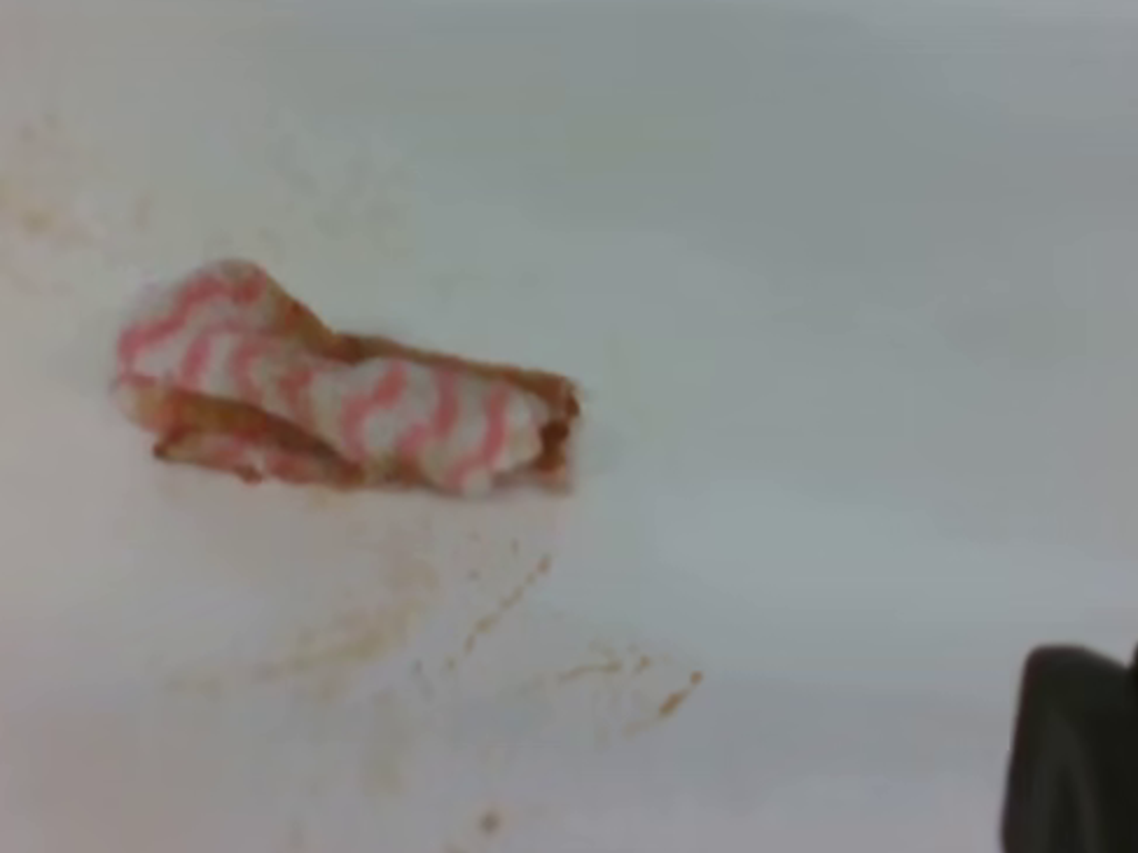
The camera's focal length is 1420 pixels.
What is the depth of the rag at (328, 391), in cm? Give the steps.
Real size ≈ 11.5 cm
Edges: (117, 339), (571, 452)
Size in the image = √((571 − 117)² + (452 − 339)²) = 468 px
Depth = focal length × real size / size in the image = 1420 × 11.5 / 468 = 34.9 cm
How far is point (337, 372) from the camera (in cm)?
33.2
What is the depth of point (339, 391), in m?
0.328
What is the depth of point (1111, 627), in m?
0.331
